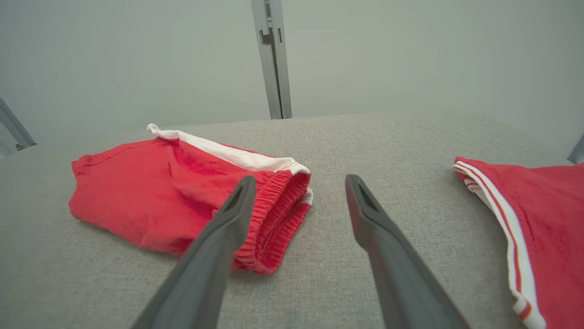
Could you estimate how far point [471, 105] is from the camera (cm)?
Approximately 67.0 cm
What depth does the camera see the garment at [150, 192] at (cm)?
Approximately 25.1 cm
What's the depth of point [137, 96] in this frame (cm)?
Approximately 72.8 cm
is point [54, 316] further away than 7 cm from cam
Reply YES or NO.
YES
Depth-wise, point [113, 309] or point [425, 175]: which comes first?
Point [113, 309]
